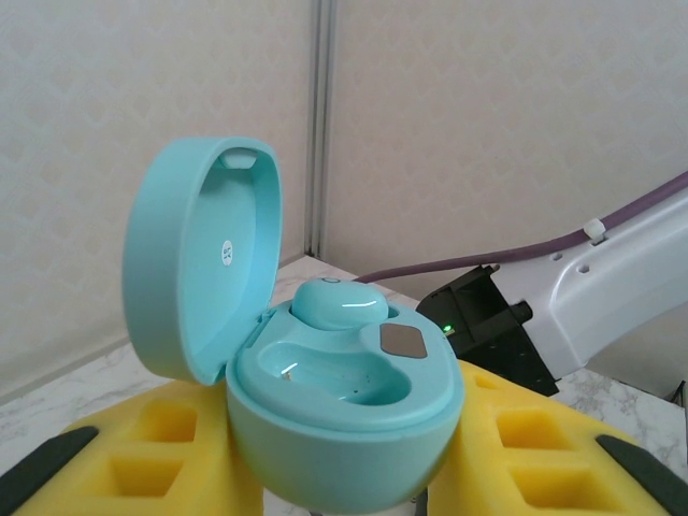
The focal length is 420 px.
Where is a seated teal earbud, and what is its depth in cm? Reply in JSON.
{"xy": [339, 303], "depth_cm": 8.6}
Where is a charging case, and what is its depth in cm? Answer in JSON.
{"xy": [344, 410], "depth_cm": 5.6}
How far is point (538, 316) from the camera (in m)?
0.21
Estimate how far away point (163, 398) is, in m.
0.07
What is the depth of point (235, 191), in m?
0.09
